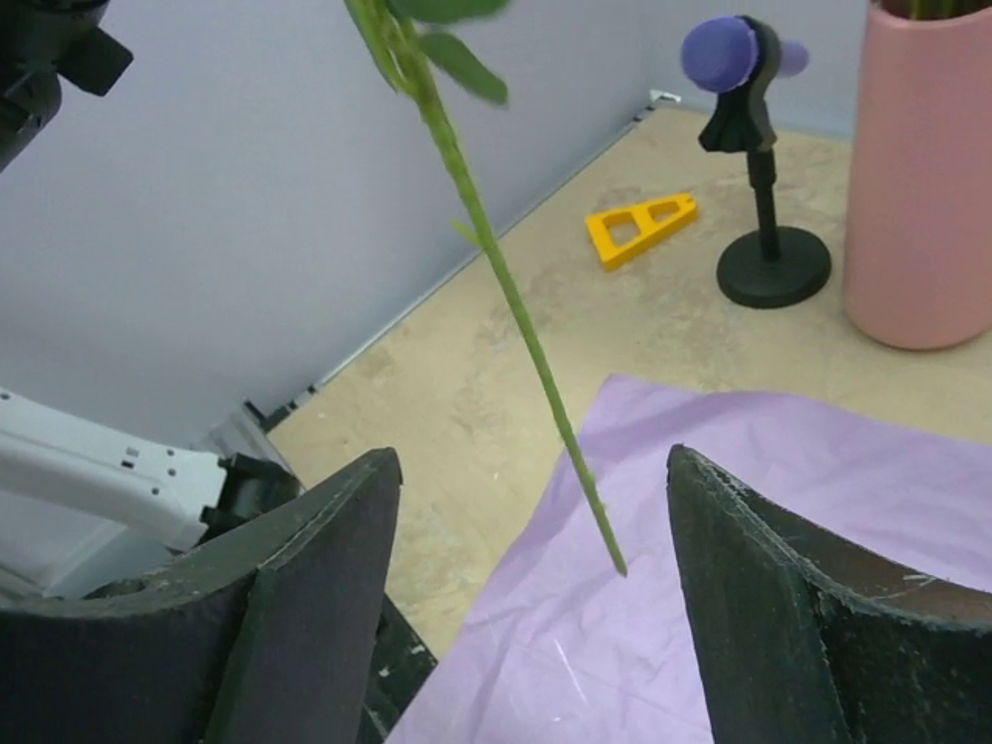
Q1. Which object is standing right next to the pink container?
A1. The black stand with a purple object on top is next to it.

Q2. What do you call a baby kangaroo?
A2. A baby kangaroo is called a joey.

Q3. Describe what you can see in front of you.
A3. A green plant stem with leaves hangs between two dark gripper fingers above a beige surface with a sheet of light purple material, and a yellow triangular piece, a purple-and-black object on a round stand and a pink vase are further back.

Q4. Is it a move to the right to line the TCP up with the salmon-pink vase located at (935,171)?
A4. Yes.

